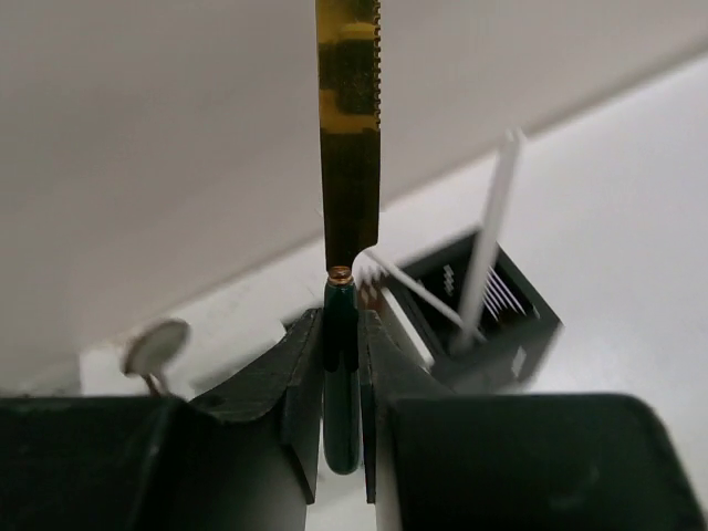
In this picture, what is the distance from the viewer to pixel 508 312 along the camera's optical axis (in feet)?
1.18

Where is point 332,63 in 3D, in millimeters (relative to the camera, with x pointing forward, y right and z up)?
(102, -6, 49)

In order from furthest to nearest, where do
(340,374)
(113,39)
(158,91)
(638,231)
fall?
(638,231) → (158,91) → (113,39) → (340,374)

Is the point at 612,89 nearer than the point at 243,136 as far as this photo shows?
No

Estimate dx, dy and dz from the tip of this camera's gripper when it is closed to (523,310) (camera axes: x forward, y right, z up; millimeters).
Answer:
(187, 136, -14)

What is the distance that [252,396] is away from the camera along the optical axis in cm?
7.6

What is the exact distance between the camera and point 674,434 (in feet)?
1.23

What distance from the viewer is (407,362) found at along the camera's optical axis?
9.6cm

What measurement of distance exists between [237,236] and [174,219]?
0.08 meters

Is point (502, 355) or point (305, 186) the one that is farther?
point (305, 186)

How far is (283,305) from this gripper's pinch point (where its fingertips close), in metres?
0.38

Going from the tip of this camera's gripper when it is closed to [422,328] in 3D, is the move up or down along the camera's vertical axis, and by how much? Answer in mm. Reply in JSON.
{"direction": "down", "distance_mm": 27}

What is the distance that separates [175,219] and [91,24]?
0.19m

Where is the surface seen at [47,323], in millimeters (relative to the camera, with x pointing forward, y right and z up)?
(470, -340, -57)

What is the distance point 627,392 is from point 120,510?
1.531 ft

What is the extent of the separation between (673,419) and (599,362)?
0.240 ft

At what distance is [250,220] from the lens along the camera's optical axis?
490mm

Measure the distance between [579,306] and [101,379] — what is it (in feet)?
1.79

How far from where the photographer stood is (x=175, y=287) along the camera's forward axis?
517 mm

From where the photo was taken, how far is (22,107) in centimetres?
30.7

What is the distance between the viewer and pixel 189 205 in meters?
0.44

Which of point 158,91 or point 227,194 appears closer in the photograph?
point 158,91

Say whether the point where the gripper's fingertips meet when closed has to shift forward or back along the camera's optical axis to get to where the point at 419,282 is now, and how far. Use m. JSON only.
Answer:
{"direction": "forward", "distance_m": 0.214}

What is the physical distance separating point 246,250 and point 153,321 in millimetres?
152

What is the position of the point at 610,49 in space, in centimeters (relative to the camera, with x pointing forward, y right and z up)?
(53.9, 31.8, 28.0)

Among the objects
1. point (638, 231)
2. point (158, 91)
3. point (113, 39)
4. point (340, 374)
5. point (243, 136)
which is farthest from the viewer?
point (638, 231)

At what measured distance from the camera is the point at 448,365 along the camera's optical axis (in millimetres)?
312
